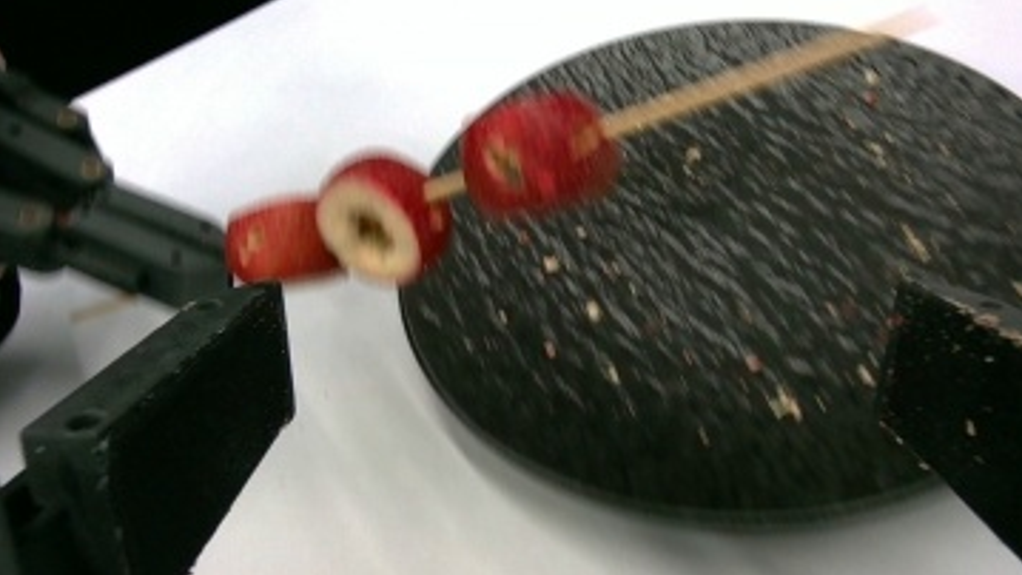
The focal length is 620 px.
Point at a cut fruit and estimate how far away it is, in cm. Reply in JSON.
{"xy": [385, 231], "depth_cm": 13.9}
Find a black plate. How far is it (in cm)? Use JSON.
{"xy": [661, 365], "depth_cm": 17.6}
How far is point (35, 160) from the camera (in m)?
0.17
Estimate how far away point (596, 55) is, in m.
0.27
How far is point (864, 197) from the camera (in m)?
0.20
